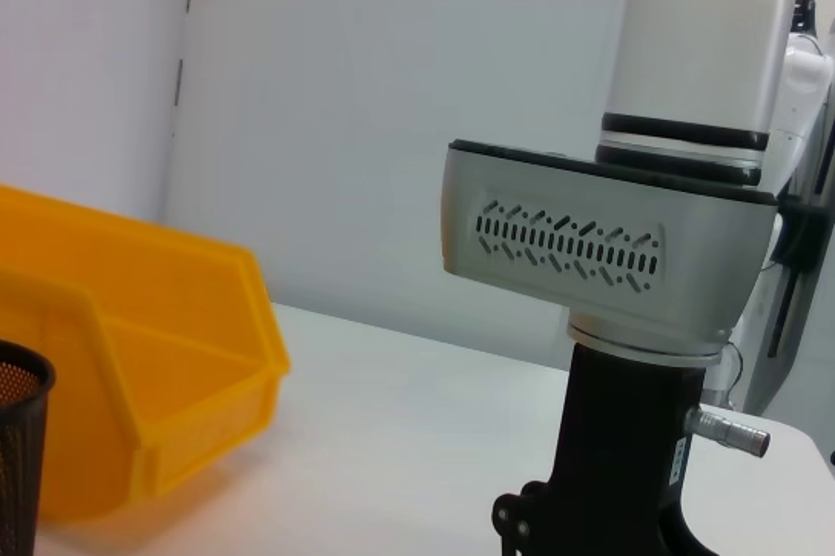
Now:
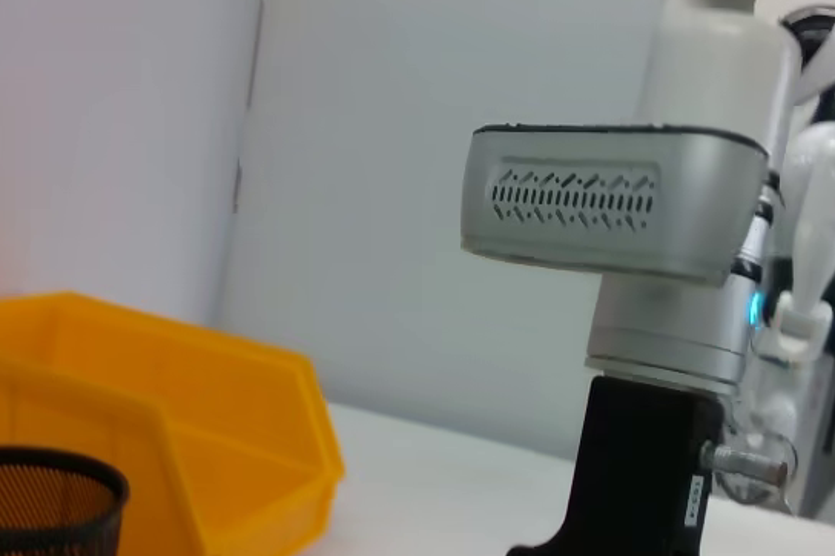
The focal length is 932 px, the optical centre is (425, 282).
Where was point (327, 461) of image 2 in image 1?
[270, 355]
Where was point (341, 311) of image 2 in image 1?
[290, 211]
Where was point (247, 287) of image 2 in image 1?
[192, 186]
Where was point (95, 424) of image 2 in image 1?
[22, 312]
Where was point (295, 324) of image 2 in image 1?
[242, 225]
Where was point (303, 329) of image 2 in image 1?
[250, 229]
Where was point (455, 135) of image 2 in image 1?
[406, 28]
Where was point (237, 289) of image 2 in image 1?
[181, 188]
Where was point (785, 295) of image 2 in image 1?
hidden
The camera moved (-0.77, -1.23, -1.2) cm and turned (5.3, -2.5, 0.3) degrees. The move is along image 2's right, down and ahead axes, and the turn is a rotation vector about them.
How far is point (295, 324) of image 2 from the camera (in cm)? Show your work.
Same point in image 1: (242, 225)
Lens distortion: small
Corrected for the turn = (242, 225) rotated by (-5.3, 2.5, -0.3) degrees = (284, 312)
Disparity in y = 312 - 324 = -12 px
Pixels from centre = 312 - 282 = 30 px
Depth = (focal length · move down - pixels from centre · move ahead) / disparity = (932 · (-1.23) - 30 · (-1.2)) / (-12) = (-1146.36 - (-36)) / (-12) = -1110.36 / (-12) = 92.5 cm
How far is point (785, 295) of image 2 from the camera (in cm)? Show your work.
Same point in image 1: hidden, so can't triangulate
Depth ≈ 191.2 cm
